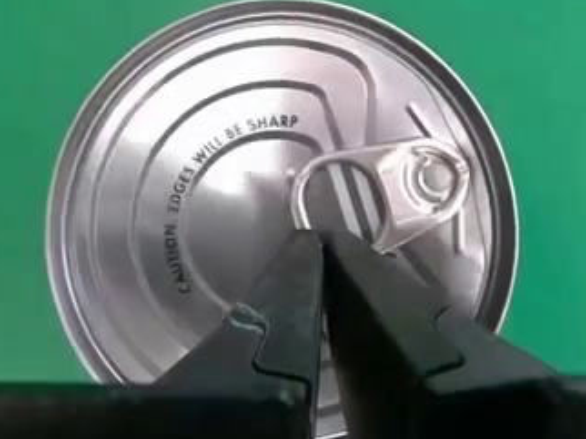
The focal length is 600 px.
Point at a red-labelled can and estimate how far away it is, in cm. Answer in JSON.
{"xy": [281, 208], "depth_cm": 12.0}
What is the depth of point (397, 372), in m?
0.066
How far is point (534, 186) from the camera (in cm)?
13.3
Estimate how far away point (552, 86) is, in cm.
13.4
